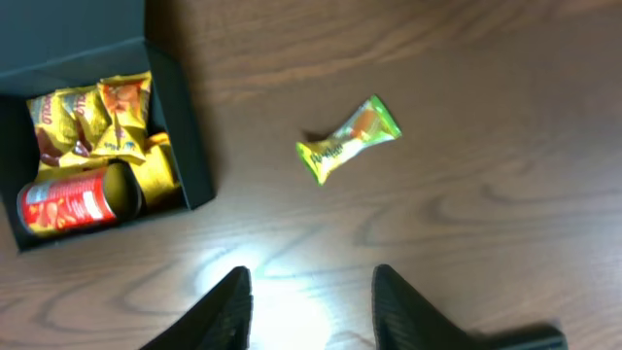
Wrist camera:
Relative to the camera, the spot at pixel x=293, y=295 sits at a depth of 41.5 cm.
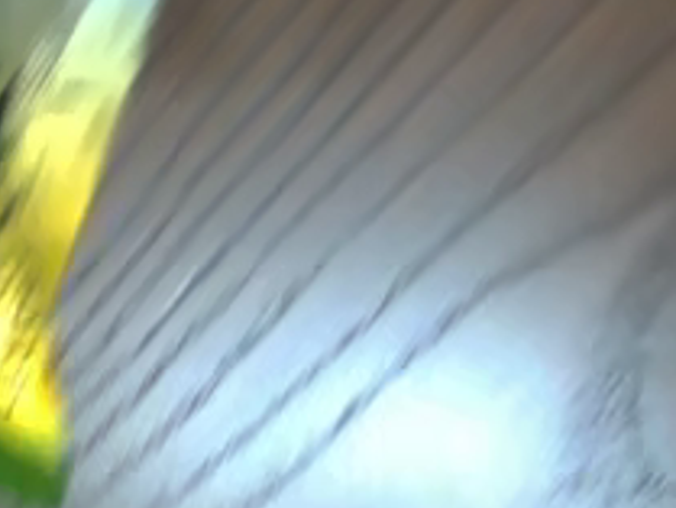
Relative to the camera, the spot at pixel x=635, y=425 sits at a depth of 16.9 cm.
